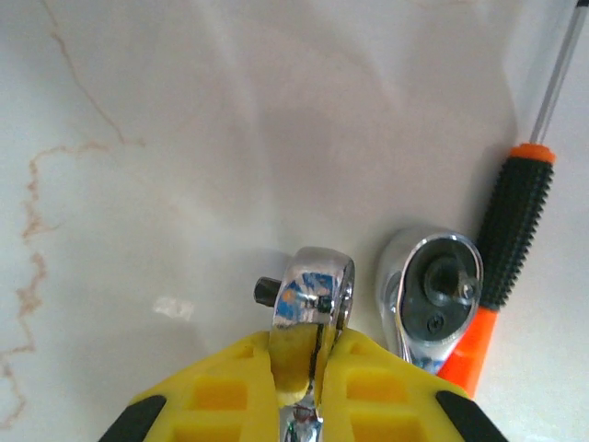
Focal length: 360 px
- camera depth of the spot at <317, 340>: 3.1 inches
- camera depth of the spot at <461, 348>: 4.0 inches
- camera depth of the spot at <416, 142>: 4.0 inches
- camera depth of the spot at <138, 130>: 3.8 inches
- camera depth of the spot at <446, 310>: 3.7 inches
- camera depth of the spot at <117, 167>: 3.9 inches
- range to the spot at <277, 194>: 4.0 inches
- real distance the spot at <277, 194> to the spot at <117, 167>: 1.7 inches
